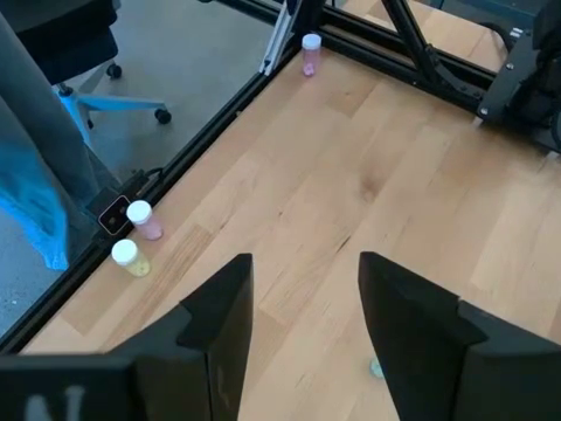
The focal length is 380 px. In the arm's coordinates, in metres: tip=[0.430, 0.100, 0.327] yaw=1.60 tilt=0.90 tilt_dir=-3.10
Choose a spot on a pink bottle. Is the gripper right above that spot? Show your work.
Pink bottle: pixel (139, 212)
Spot straight below the gripper: (290, 386)
Gap right in the picture: about -0.169 m
Gap up in the picture: about 0.173 m
Picture right, in the arm's axes = (cos(yaw), sin(yaw)) = (cos(1.60), sin(1.60)) = (-0.029, 1.000)
Picture up, in the arm's axes = (-sin(yaw), cos(yaw)) = (-1.000, -0.029)
Move = gap right * picture right + gap up * picture up = -0.169 * (-0.029, 1.000) + 0.173 * (-1.000, -0.029) = (-0.168, -0.174) m
Goal = tip + move = (0.430, 0.100) + (-0.168, -0.174) = (0.262, -0.074) m
Length of the move = sqrt((-0.168)^2 + (-0.174)^2) = 0.242 m
Lined up (within 0.02 m)? 0.242 >= 0.02, so no
